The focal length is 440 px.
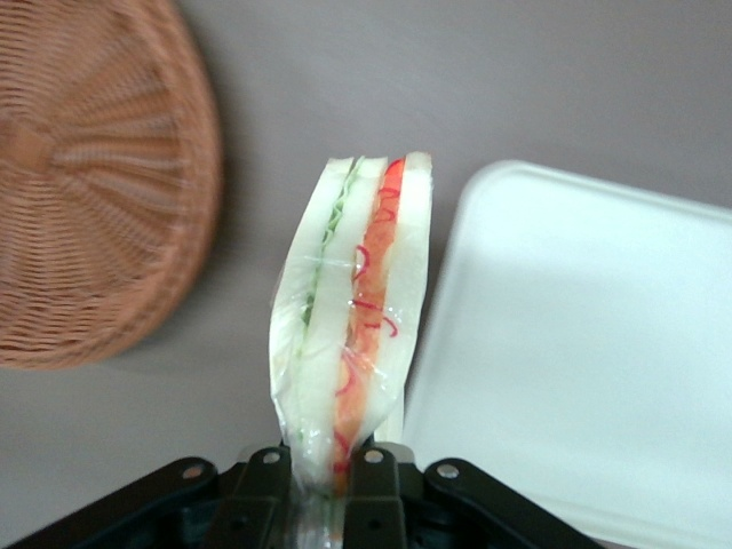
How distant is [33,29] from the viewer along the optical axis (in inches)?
11.34

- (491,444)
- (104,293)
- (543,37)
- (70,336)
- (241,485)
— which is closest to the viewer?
(241,485)

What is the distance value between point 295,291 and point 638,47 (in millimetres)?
278

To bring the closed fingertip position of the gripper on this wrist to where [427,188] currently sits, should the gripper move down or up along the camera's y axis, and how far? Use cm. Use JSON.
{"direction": "up", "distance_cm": 8.9}

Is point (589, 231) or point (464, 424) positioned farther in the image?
point (464, 424)

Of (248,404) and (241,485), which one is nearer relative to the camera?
(241,485)

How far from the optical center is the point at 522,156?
29.8 centimetres

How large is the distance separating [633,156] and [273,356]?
0.914 feet

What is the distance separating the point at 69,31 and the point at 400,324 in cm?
30.5

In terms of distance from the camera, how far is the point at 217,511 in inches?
3.51

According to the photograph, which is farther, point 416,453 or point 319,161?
point 416,453

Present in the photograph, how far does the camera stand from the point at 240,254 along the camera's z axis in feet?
1.073

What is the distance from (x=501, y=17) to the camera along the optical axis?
0.916 ft

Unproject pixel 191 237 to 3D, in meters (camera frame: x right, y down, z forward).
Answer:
(-0.107, -0.026, 0.266)

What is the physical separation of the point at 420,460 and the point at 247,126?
0.287m

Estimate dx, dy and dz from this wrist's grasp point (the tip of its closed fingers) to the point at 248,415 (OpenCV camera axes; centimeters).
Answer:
(-8.6, 5.8, 19.8)

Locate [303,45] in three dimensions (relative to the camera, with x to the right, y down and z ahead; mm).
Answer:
(-43, -155, 290)

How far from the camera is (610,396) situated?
13.13 inches

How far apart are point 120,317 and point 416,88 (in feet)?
0.820

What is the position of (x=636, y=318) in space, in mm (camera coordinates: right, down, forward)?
(193, 27, 317)

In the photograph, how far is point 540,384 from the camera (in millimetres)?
336

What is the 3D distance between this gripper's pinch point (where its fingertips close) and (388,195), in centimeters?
8.9

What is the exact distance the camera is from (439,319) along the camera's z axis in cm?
32.8

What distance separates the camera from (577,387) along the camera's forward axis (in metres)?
0.334

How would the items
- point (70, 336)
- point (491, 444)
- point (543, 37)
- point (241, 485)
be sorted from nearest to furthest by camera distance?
point (241, 485) → point (543, 37) → point (70, 336) → point (491, 444)

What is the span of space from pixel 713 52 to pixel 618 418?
0.256 meters

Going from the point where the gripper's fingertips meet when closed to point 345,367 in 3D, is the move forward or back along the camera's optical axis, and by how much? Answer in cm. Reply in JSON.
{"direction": "back", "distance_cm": 3.1}
